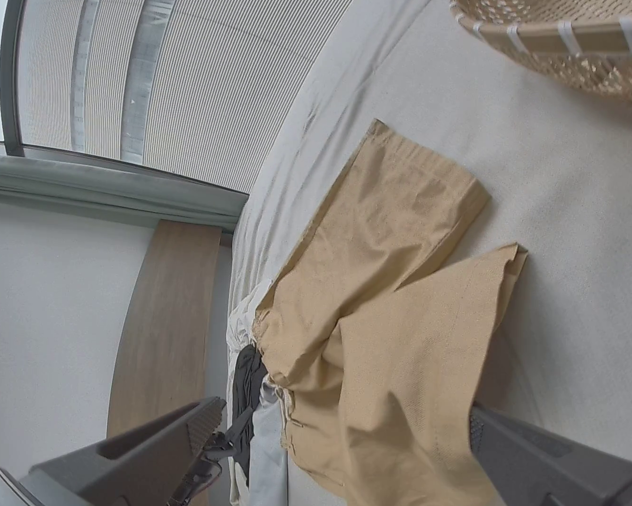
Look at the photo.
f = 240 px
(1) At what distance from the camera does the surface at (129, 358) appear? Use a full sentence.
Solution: The estimated depth of the surface at (129, 358) from the camera is 33.1 inches.
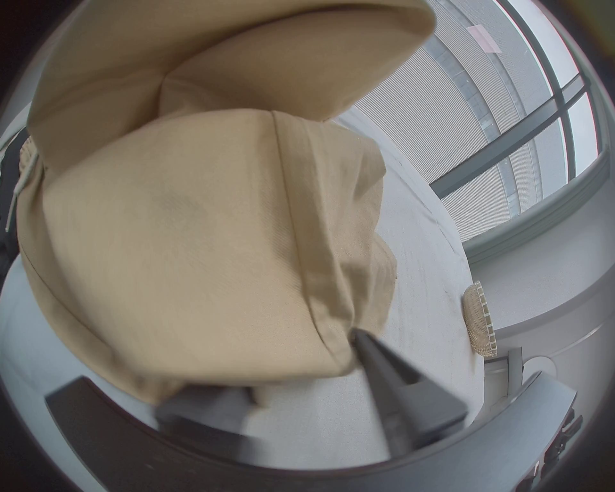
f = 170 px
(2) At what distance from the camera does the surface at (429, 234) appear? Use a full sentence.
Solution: The estimated depth of the surface at (429, 234) from the camera is 16.3 inches.
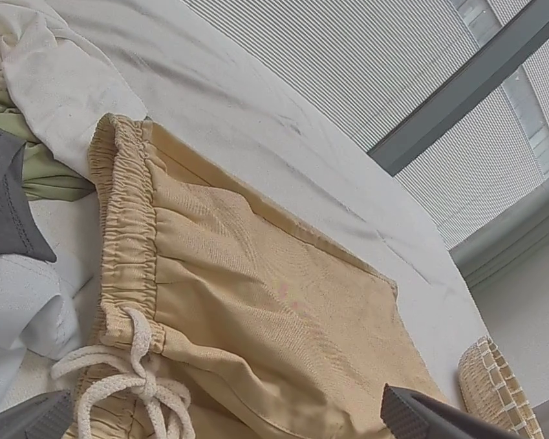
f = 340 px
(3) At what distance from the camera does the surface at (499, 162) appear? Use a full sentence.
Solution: The estimated depth of the surface at (499, 162) from the camera is 59.8 inches.
